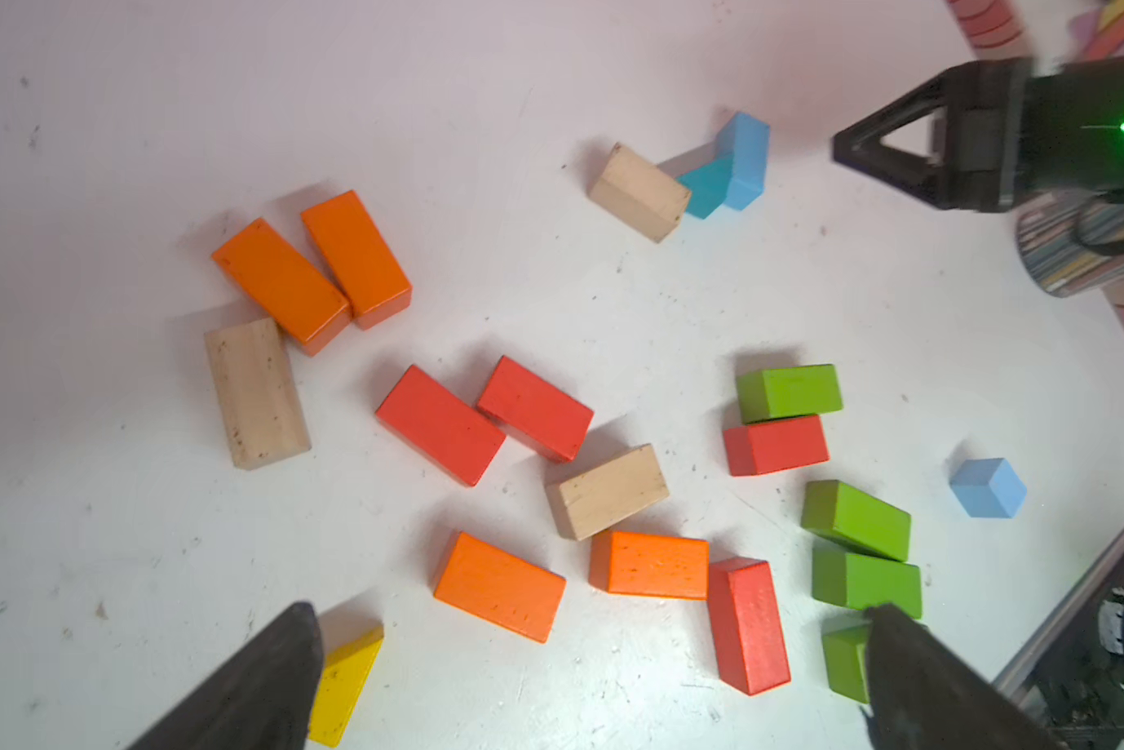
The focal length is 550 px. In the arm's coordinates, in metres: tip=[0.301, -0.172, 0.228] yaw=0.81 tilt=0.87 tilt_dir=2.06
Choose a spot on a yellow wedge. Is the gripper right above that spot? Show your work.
Yellow wedge: at (345, 679)
Going straight down, the gripper lands at: (447, 570)
Offset right in the image: about -0.040 m
Offset up in the image: about -0.039 m
Image right, in the arm's axes = (cos(yaw), sin(yaw)) = (cos(0.81), sin(0.81)) = (0.689, 0.724)
Image up, in the arm's axes = (-sin(yaw), cos(yaw)) = (-0.724, 0.689)
Move = offset right * image right + offset up * image up = -0.040 * (0.689, 0.724) + (-0.039) * (-0.724, 0.689) = (0.001, -0.056) m
New position = tip + move = (0.301, -0.172) + (0.001, -0.056) = (0.302, -0.228) m
Distance to move = sqrt(0.001^2 + (-0.056)^2) = 0.056 m
Lined up (within 0.02 m)? 0.056 >= 0.02, so no
